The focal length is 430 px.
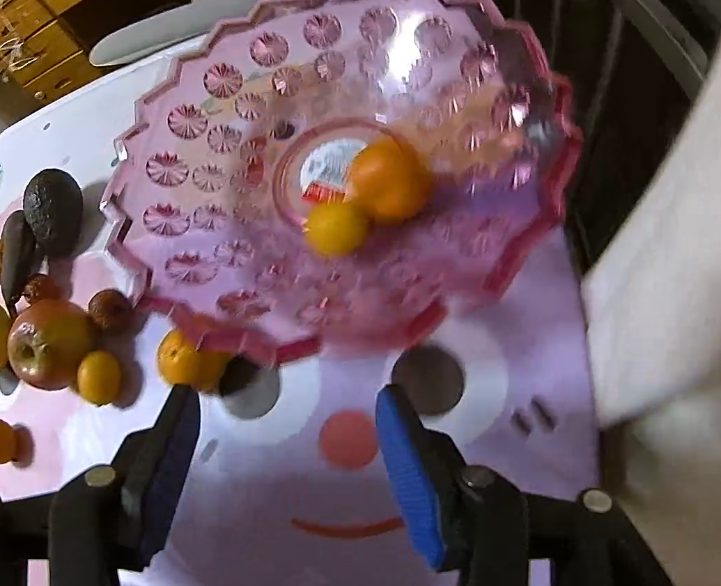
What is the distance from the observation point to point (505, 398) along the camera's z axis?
0.688 feet

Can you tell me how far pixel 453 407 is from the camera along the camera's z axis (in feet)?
0.702

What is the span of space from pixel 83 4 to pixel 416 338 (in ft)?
5.047

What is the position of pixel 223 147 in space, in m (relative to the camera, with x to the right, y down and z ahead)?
(-0.094, -0.103, 0.277)

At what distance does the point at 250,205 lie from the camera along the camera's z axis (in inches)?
10.68

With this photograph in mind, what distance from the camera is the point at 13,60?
911 mm

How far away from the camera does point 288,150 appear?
29.1 cm

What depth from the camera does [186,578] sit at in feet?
0.656

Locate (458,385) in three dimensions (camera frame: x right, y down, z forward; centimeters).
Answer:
(5.2, 4.8, 21.7)

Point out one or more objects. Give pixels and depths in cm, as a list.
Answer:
- smaller yellow-orange citrus (336, 227): 22.2 cm
- mandarin (387, 180): 21.3 cm

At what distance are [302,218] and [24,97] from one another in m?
1.633

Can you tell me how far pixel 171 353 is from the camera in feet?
0.709

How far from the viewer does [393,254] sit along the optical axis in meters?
0.225

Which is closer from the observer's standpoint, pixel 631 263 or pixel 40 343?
pixel 631 263

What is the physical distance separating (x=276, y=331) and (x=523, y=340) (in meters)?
0.131

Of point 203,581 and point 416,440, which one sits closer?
point 416,440

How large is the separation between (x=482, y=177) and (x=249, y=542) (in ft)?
0.798
